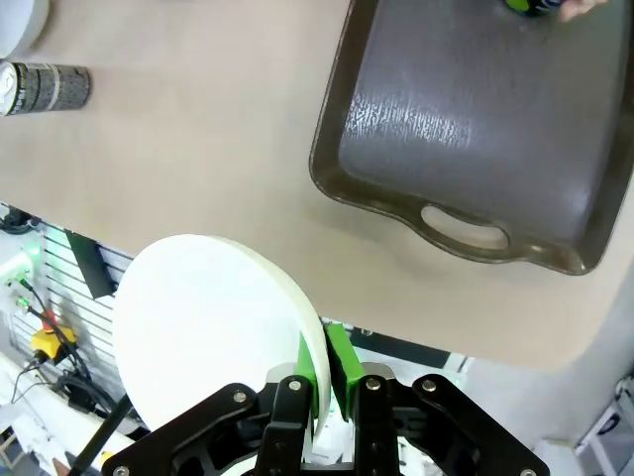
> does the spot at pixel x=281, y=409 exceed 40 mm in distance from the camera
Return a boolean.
True
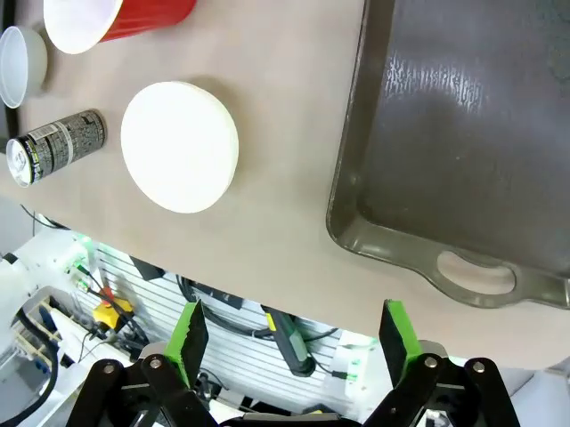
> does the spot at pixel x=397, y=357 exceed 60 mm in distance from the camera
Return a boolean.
True
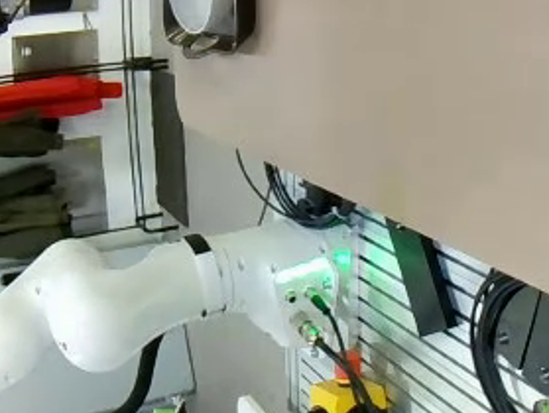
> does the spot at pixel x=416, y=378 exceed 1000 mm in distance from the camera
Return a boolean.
False
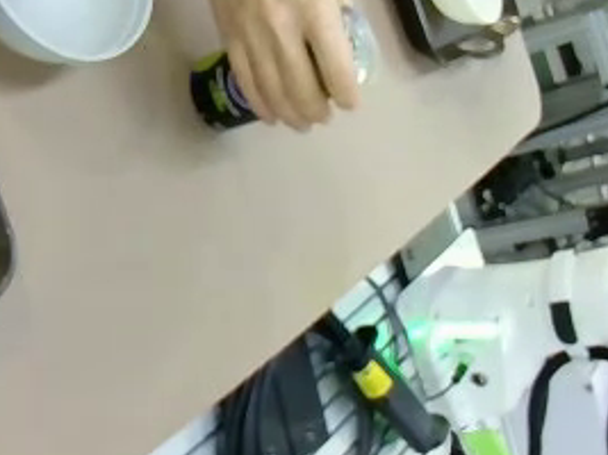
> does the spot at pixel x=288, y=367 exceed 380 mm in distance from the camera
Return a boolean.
True
